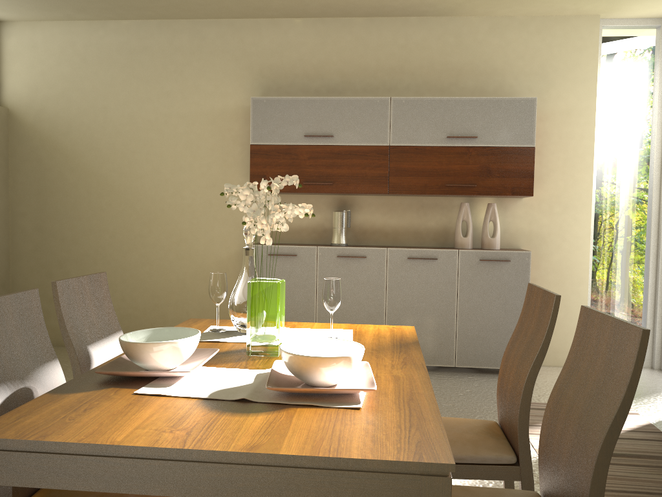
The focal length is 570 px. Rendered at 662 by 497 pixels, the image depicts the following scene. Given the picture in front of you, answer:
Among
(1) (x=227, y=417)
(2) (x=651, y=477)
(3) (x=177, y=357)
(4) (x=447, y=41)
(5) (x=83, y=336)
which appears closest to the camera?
(1) (x=227, y=417)

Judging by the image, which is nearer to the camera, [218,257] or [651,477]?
[651,477]

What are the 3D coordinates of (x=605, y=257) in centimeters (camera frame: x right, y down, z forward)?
(240, 8, 501)

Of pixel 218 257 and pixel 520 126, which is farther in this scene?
pixel 218 257

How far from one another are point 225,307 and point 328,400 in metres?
3.89

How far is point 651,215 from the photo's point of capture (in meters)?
4.96

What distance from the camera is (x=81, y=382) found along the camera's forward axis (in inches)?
61.7

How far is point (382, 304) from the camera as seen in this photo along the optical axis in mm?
4744

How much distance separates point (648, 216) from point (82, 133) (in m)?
5.09

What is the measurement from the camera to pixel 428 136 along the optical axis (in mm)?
4641

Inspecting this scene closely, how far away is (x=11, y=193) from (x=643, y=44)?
228 inches

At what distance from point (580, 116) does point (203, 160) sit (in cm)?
329

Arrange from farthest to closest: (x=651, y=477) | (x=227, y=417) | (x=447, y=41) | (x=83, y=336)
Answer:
(x=447, y=41), (x=651, y=477), (x=83, y=336), (x=227, y=417)

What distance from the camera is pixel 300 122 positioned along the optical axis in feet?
15.5

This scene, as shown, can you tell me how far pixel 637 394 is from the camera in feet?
13.9

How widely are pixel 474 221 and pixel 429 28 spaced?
1.70 m

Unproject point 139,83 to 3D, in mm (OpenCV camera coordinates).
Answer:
(-1726, -1487, 5181)

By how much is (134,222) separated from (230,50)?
1784 millimetres

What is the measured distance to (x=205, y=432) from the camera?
1224 millimetres

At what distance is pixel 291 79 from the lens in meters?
5.06

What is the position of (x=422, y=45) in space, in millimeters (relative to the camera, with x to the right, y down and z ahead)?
(789, -1747, 4942)

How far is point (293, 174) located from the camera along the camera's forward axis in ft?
15.6
